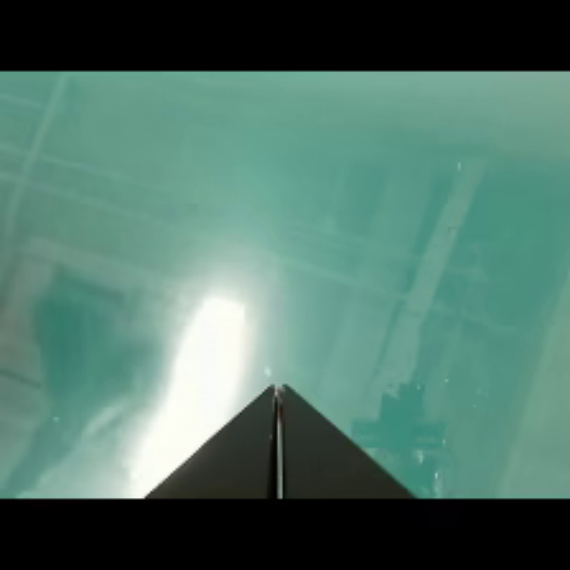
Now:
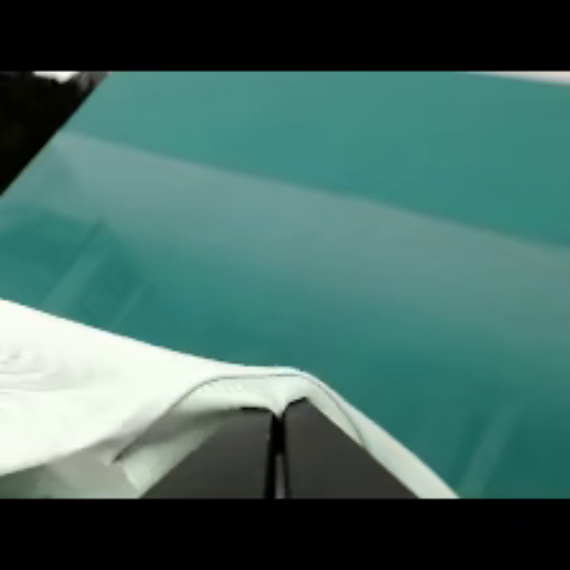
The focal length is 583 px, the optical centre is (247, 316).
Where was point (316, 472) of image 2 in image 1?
on the gripper
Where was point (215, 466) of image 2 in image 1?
on the gripper
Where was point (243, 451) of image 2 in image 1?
on the gripper
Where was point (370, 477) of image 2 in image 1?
on the gripper
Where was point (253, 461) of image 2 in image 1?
on the gripper
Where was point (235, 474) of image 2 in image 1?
on the gripper
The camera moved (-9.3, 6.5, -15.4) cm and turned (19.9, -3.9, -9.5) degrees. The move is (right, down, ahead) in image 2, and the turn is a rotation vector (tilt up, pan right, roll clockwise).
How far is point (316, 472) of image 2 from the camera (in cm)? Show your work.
Same point in image 1: it moves with the camera, so can't triangulate
Estimated depth ≈ 11.3 cm
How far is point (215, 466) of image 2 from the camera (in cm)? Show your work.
Same point in image 1: it moves with the camera, so can't triangulate
Estimated depth ≈ 11.5 cm
